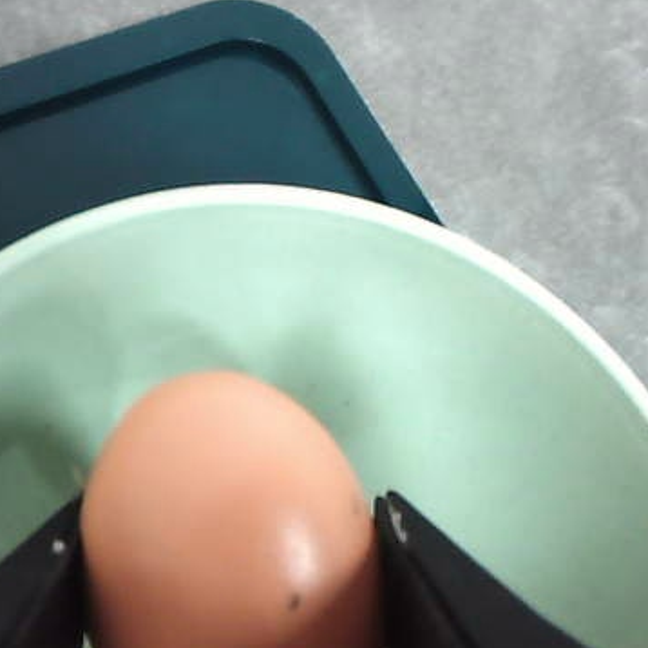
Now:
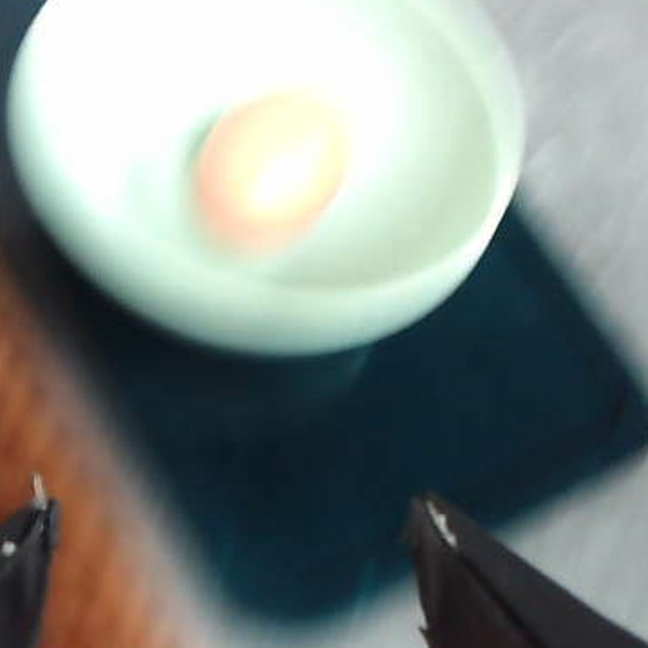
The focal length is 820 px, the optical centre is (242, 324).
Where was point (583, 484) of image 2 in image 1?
out of view
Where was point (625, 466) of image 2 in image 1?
out of view
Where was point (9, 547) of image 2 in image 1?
on the gripper
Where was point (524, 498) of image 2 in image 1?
out of view
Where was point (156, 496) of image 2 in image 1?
out of view
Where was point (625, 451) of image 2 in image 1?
out of view
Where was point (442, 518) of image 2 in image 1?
on the gripper
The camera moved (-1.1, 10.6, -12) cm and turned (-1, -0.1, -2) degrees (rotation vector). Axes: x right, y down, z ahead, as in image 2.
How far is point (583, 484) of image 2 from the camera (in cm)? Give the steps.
Same point in image 1: out of view, so can't triangulate
Depth ~ 26.7 cm
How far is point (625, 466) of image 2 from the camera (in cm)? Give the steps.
Same point in image 1: out of view, so can't triangulate
Depth ~ 27.3 cm
